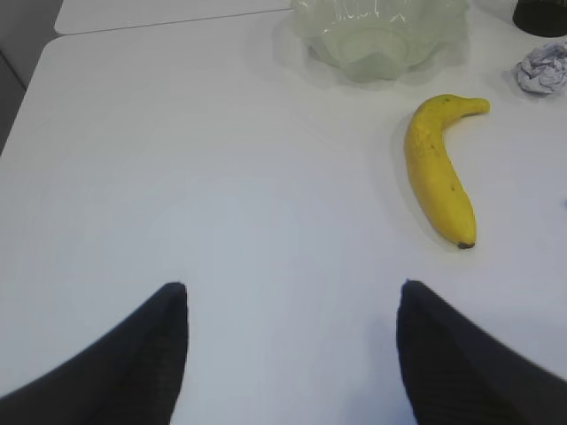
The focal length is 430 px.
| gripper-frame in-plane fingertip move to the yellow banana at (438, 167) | 136mm to the right, then 43mm down |
